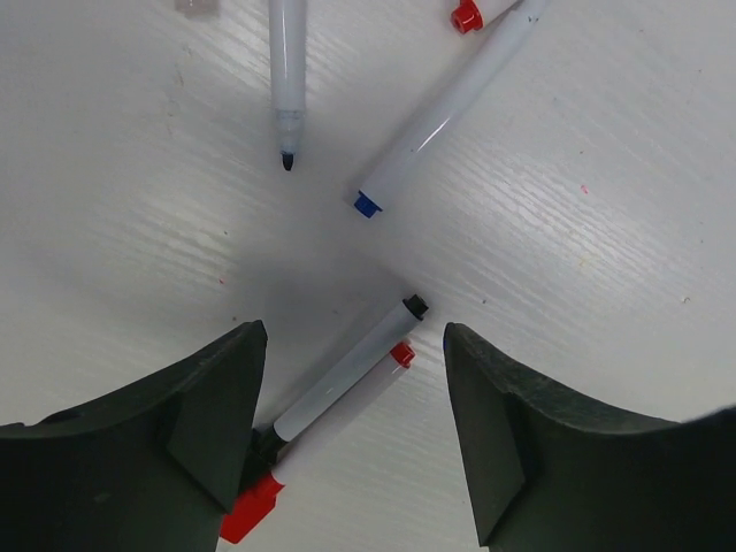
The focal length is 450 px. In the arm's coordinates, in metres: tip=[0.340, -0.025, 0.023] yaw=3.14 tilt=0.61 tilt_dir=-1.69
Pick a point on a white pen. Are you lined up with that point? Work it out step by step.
White pen: at (380, 186)
Spot straight below the gripper: (352, 322)
Offset right in the image: about 0.010 m
Offset up in the image: about 0.047 m
Image right, in the arm's axes = (cos(yaw), sin(yaw)) = (cos(3.14), sin(3.14)) = (-1.000, 0.002)
Image up, in the arm's axes = (-sin(yaw), cos(yaw)) = (-0.002, -1.000)
Move = offset right * image right + offset up * image up = 0.010 * (-1.000, 0.002) + 0.047 * (-0.002, -1.000) = (-0.010, -0.047) m
Goal = tip + move = (0.340, -0.025) + (-0.010, -0.047) = (0.330, -0.072) m
Length of the move = sqrt((-0.010)^2 + (-0.047)^2) = 0.048 m
Lined up (within 0.02 m)? 0.048 >= 0.02, so no
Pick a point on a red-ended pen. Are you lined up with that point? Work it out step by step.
Red-ended pen: at (257, 503)
Spot straight below the gripper: (352, 322)
Offset right in the image: about -0.038 m
Offset up in the image: about -0.070 m
Image right, in the arm's axes = (cos(yaw), sin(yaw)) = (cos(3.14), sin(3.14)) = (-1.000, 0.002)
Image up, in the arm's axes = (-sin(yaw), cos(yaw)) = (-0.002, -1.000)
Move = offset right * image right + offset up * image up = -0.038 * (-1.000, 0.002) + (-0.070) * (-0.002, -1.000) = (0.038, 0.070) m
Goal = tip + move = (0.340, -0.025) + (0.038, 0.070) = (0.378, 0.045) m
Length of the move = sqrt(0.038^2 + 0.070^2) = 0.080 m
Lined up (within 0.02 m)? 0.080 >= 0.02, so no
